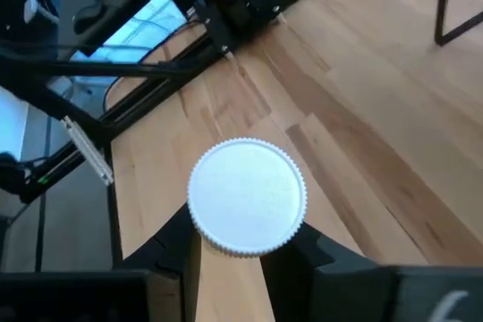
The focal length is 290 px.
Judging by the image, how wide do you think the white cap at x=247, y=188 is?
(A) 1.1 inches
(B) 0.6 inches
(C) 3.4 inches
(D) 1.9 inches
A
